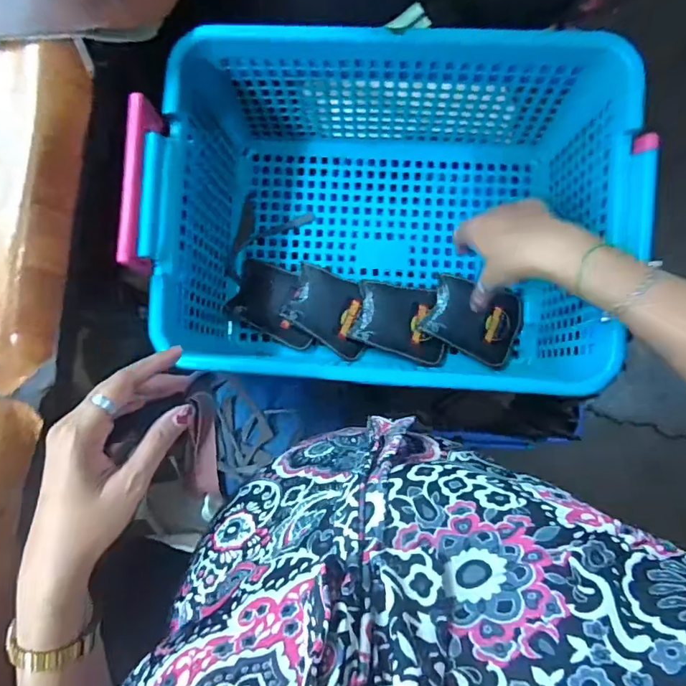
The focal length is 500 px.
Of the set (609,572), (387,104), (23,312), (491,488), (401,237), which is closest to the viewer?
(609,572)

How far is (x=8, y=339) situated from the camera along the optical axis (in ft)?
1.278

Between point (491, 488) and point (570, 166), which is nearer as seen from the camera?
point (491, 488)

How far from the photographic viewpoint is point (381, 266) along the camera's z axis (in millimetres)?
620

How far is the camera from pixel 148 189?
1.512 feet

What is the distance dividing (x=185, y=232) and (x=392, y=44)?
0.261 meters

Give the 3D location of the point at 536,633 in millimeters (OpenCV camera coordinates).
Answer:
(71, 107, 176)

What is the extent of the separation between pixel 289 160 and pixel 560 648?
0.587 m

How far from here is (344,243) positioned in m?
0.625

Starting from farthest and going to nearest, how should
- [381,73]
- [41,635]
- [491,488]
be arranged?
1. [381,73]
2. [41,635]
3. [491,488]

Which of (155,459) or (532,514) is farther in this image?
(155,459)

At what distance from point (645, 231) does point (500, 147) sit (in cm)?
23.9

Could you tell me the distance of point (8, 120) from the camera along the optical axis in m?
0.398

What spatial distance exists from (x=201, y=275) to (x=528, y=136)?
0.400 metres

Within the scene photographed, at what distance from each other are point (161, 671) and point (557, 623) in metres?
0.185

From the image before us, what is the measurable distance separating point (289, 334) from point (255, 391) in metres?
0.085

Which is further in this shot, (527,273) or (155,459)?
(527,273)

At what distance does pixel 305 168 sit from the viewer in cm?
62.9

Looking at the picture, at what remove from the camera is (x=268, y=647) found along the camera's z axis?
0.215 m

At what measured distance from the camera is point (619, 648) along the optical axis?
0.166 meters

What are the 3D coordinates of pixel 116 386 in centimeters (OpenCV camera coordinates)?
(-14.3, 2.8, 31.0)

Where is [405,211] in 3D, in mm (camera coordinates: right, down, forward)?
(76, -158, 625)

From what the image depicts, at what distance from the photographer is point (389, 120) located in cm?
59.0
